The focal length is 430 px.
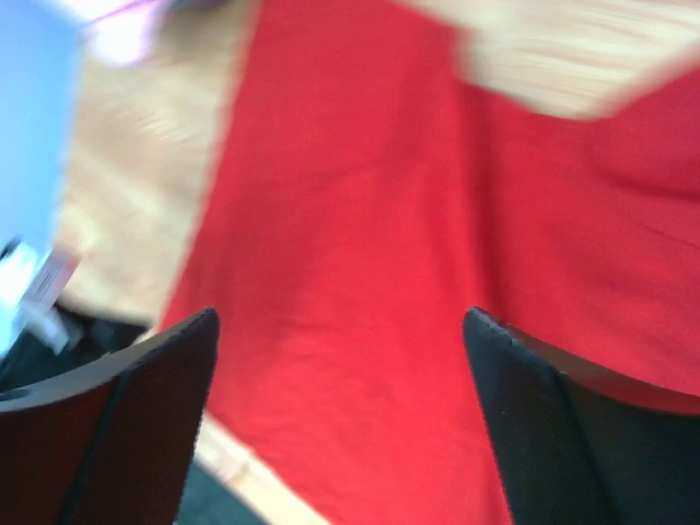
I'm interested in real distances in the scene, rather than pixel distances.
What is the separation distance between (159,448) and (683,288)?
32.2 cm

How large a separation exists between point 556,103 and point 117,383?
323mm

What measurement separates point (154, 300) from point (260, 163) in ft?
0.788

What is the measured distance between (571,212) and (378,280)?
0.163m

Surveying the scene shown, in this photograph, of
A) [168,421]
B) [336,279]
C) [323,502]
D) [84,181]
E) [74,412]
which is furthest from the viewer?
[84,181]

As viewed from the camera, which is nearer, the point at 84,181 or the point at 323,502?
the point at 323,502

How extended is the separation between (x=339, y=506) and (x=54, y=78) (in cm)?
66.4

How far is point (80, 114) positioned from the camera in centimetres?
56.9

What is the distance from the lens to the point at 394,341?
382mm

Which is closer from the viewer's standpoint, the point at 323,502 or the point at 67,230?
the point at 323,502

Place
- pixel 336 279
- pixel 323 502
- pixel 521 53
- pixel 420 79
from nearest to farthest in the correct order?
1. pixel 521 53
2. pixel 420 79
3. pixel 336 279
4. pixel 323 502

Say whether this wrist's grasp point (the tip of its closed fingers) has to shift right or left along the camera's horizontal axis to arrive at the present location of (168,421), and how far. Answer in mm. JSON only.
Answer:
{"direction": "left", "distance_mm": 44}

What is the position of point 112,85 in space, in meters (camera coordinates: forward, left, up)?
(0.529, 0.295, 0.221)

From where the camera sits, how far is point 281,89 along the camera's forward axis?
0.409 m

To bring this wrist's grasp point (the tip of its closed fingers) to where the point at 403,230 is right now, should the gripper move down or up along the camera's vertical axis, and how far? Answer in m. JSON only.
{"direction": "up", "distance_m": 0.047}

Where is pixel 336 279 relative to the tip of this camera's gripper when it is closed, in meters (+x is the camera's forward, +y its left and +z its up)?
(0.255, 0.007, 0.002)

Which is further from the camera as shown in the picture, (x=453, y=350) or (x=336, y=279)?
(x=336, y=279)

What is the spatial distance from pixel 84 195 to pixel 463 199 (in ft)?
1.706

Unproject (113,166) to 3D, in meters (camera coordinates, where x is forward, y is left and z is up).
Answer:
(0.546, 0.302, 0.122)

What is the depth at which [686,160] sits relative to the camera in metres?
0.267

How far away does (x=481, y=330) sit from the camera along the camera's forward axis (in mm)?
136

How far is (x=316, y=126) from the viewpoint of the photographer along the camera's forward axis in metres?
0.395

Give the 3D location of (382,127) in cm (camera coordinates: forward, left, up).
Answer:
(36.5, -3.2, 11.5)

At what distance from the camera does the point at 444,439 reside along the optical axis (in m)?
0.369

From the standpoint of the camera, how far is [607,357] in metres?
0.303

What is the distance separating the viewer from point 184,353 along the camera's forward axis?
0.119 metres

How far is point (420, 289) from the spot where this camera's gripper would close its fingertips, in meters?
0.226
